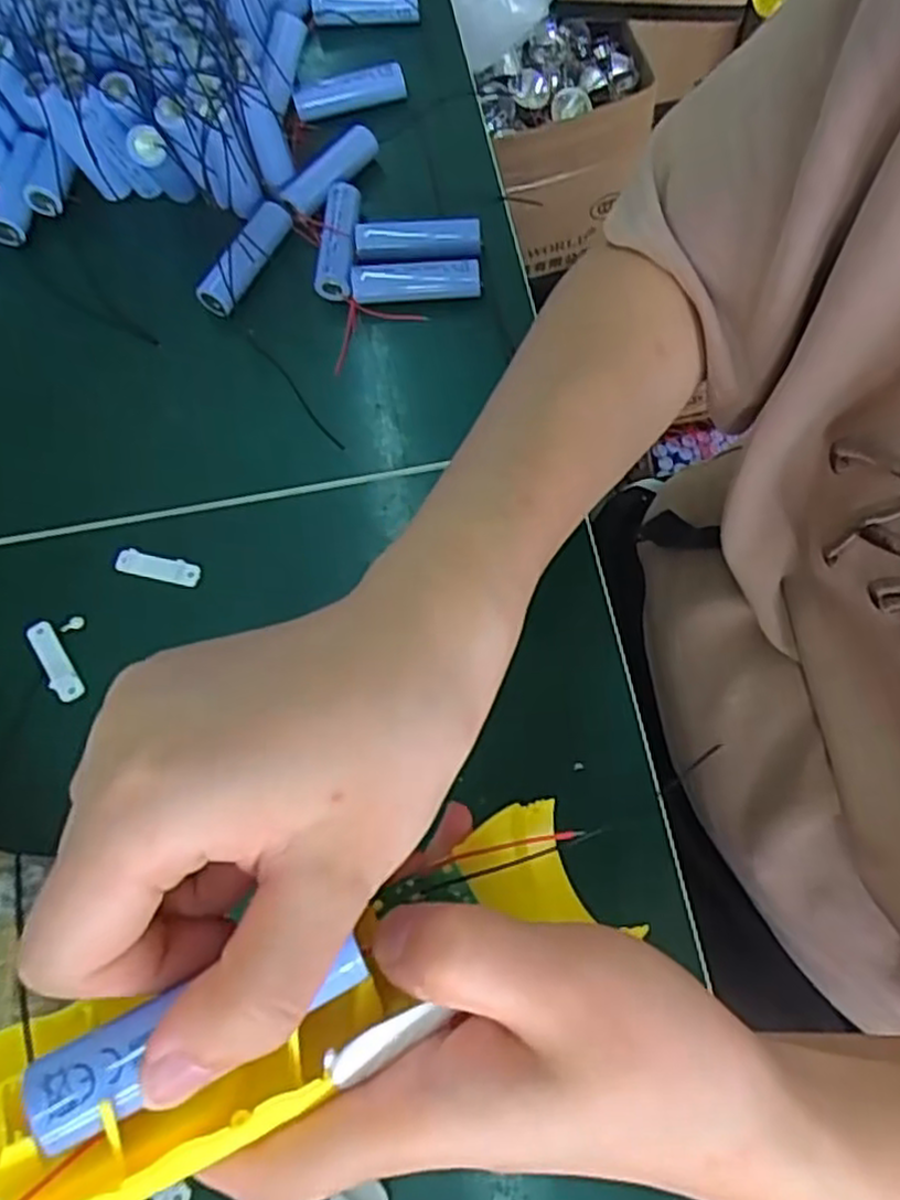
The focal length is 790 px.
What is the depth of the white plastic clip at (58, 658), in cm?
33.6
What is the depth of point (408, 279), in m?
0.402
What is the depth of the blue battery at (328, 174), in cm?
43.3
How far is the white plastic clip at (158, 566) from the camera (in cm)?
35.4
